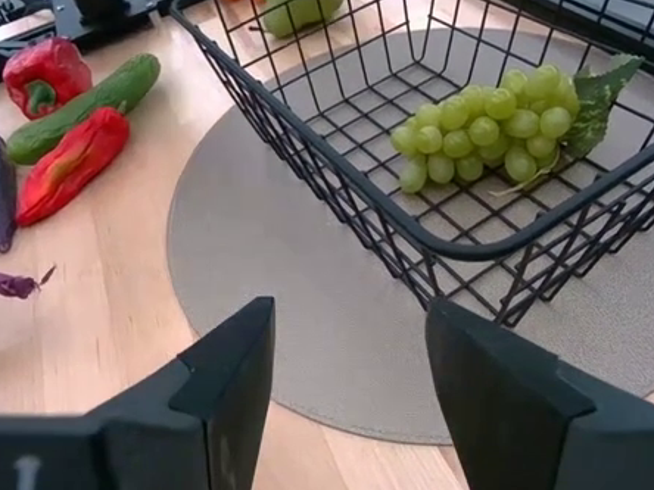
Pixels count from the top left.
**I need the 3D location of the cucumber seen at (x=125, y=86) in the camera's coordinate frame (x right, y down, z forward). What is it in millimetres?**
(-177, -147, 442)

